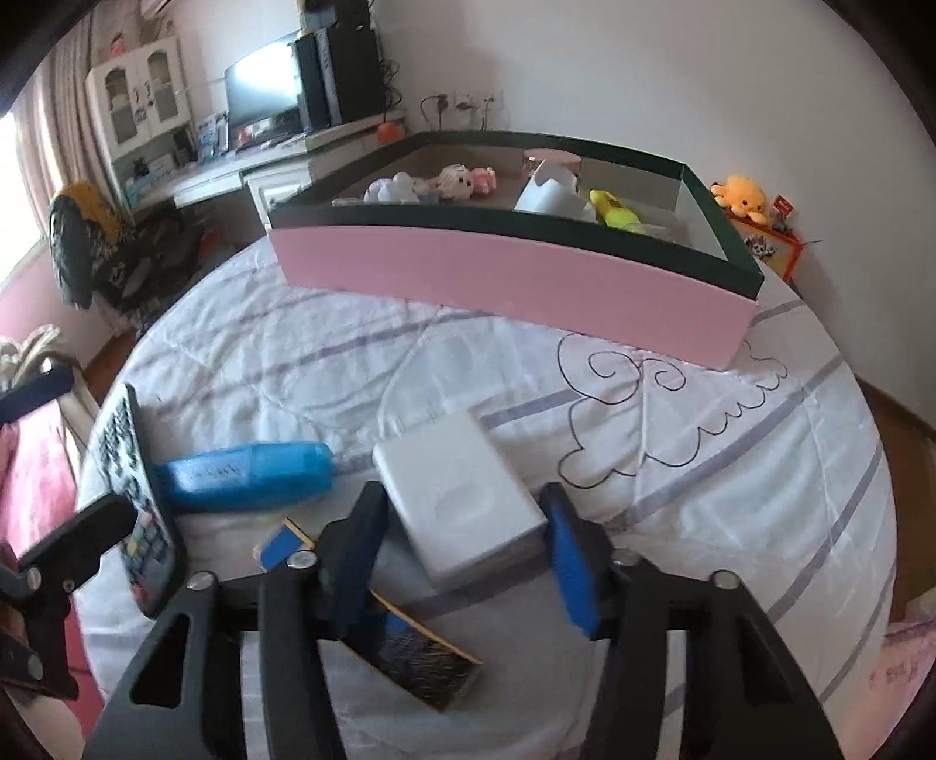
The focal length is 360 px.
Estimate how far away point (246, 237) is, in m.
1.799
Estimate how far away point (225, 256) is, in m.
1.830
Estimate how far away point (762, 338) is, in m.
0.162
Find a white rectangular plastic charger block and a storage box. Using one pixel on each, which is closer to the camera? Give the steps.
White rectangular plastic charger block: at (469, 518), depth ≈ 9.9 cm
Storage box: at (684, 299), depth ≈ 13.5 cm
Compare the depths: 9.9 < 13.5
Closer to the camera: white rectangular plastic charger block
